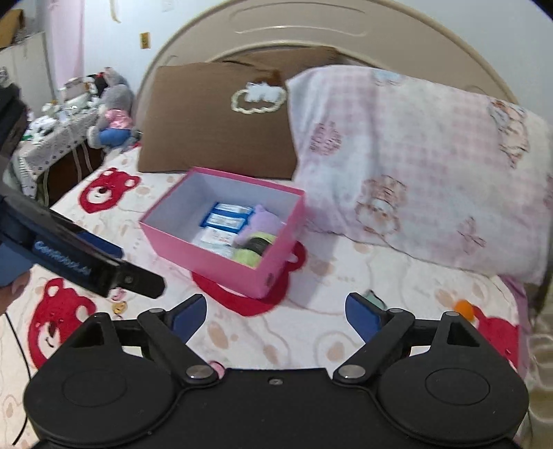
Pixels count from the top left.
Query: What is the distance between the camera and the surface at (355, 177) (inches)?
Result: 19.4 inches
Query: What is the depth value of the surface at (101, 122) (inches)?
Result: 37.9 inches
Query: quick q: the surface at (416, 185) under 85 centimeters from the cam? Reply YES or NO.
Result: YES
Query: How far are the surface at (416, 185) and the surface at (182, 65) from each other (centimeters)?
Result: 79.1 centimeters
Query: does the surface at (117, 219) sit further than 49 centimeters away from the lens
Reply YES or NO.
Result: YES
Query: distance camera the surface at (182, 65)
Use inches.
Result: 26.5 inches
